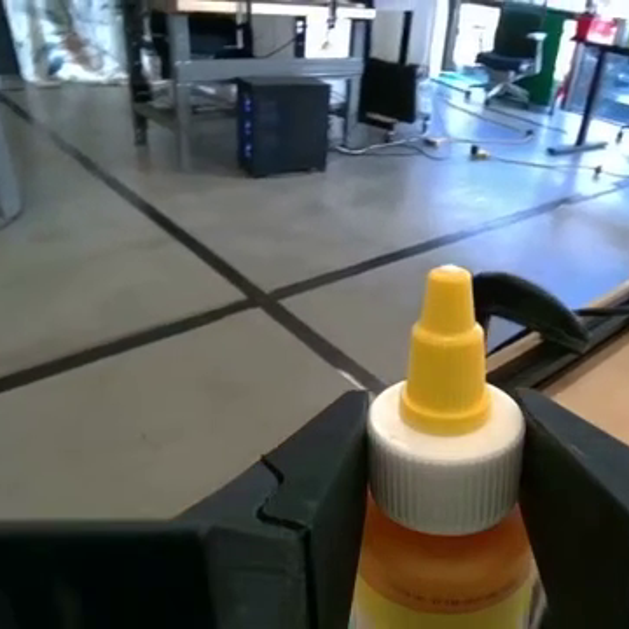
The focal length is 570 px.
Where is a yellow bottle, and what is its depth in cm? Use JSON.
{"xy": [446, 559], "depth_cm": 9.1}
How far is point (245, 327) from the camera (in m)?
1.812
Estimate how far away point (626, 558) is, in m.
0.065
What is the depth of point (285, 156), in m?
2.980
